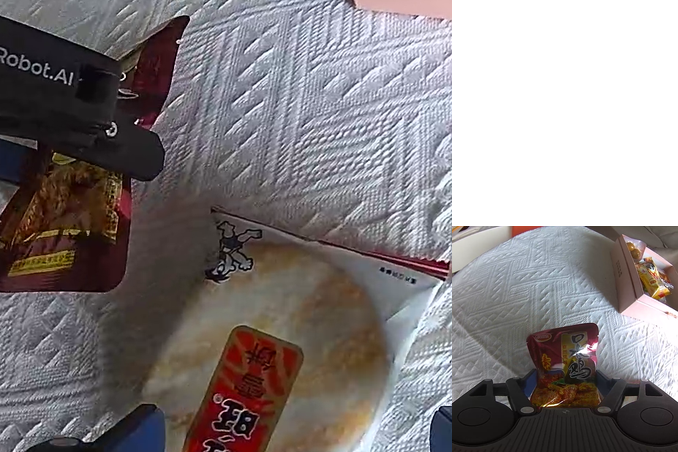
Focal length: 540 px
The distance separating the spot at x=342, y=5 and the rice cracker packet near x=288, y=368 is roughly 0.173 m.
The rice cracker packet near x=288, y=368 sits 0.171 m from the camera.
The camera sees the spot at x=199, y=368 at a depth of 0.182 m.
